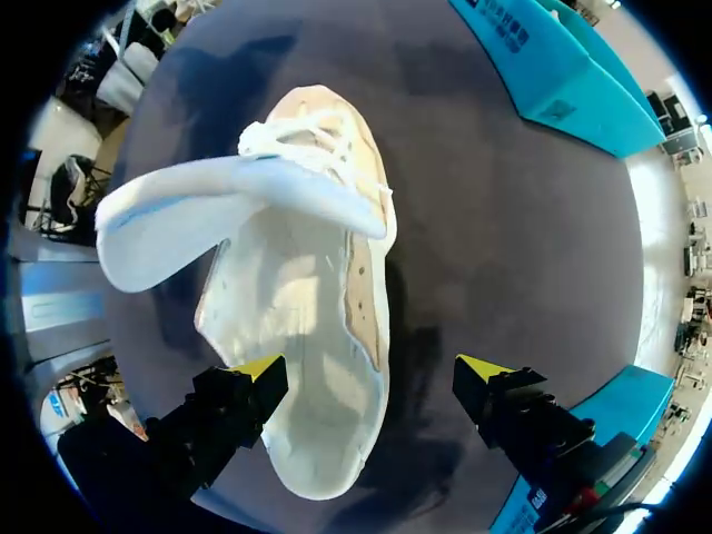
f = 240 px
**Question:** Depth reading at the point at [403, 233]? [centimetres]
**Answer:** 19.7 centimetres or so.

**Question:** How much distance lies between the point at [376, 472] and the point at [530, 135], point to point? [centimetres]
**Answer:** I'd say 44.3 centimetres.

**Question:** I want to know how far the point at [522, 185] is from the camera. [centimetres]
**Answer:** 20.1 centimetres or so.

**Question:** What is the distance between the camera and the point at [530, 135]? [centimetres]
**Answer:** 20.0 centimetres from the camera.

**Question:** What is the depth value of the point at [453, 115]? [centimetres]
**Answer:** About 19.7 centimetres.

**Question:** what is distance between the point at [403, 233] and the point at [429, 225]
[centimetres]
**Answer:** 2.5 centimetres or so.

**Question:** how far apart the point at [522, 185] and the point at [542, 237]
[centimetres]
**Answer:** Straight line: 6.0 centimetres.

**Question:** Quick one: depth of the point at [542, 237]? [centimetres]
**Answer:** Maybe 20.2 centimetres.

